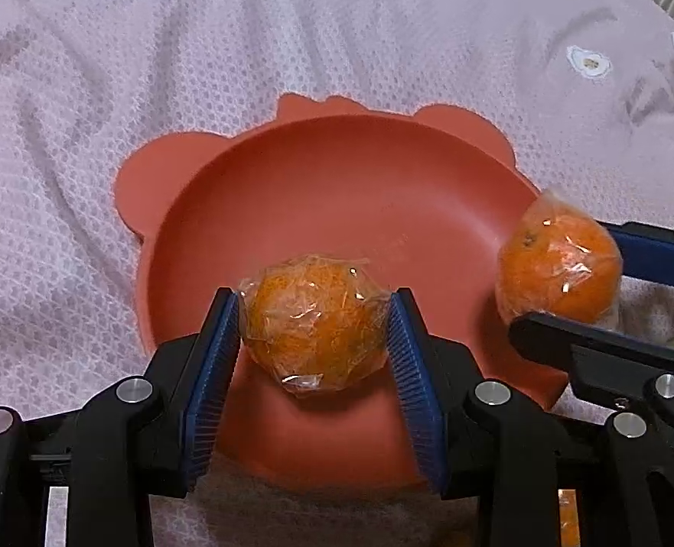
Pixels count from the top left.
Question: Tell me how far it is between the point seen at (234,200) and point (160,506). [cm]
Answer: 10.2 cm

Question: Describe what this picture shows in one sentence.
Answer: A black and blue gripper holds a plastic-wrapped orange fruit over a red-orange dish, while another gripper holds a second wrapped fruit on the right.

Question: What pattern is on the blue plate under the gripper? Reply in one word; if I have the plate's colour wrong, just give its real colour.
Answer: Red-orange

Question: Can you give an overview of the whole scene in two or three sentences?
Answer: A red-orange dish with rounded bumps along its rim sits on a pale pinkish, textured cloth. Two black grippers with blue parts each hold an orange fruit wrapped in clear plastic, one in the middle over the dish and one at the right. Part of something else orange is visible near the bottom edge.

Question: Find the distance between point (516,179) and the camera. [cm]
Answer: 18.1 cm

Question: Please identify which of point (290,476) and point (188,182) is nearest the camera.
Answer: point (290,476)

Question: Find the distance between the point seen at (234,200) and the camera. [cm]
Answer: 15.4 cm

